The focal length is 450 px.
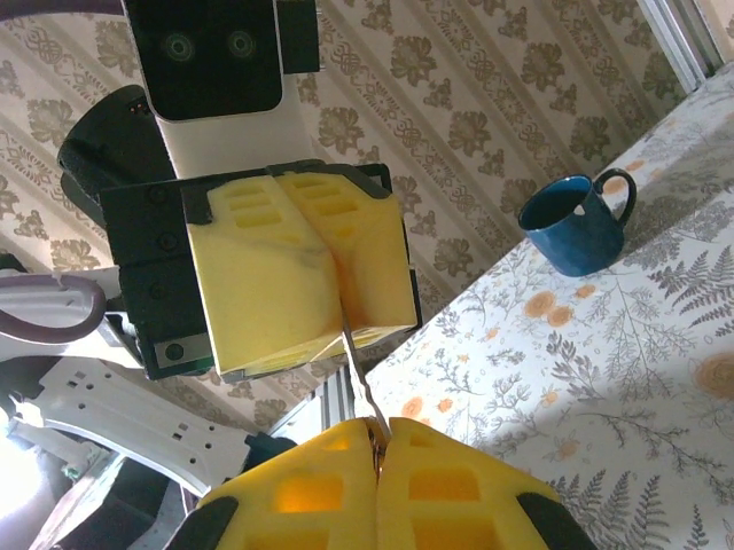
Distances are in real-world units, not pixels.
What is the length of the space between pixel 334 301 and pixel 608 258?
1.595 feet

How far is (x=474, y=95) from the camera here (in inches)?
26.06

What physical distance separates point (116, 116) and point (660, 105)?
0.783m

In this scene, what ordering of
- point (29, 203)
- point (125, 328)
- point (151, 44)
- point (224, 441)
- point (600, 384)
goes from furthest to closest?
point (29, 203) → point (224, 441) → point (600, 384) → point (125, 328) → point (151, 44)

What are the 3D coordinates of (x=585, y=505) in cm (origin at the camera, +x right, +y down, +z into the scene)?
(16.1, 17.3, 33.2)

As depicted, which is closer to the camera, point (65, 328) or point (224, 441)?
point (65, 328)

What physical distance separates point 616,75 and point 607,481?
1.989ft

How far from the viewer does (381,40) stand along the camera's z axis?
62.3 cm

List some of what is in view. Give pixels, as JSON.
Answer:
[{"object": "thin silvery metal strip", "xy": [357, 374]}]

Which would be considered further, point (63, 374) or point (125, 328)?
point (63, 374)

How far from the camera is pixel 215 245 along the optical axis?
91 mm

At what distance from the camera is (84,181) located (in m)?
0.206

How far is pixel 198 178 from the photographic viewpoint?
5.71 inches

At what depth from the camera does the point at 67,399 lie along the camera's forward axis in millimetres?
389

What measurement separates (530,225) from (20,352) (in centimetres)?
50.5

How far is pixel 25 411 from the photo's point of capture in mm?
382

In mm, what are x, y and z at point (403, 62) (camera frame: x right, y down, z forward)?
(47, -303, 636)

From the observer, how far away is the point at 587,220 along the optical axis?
46.4cm
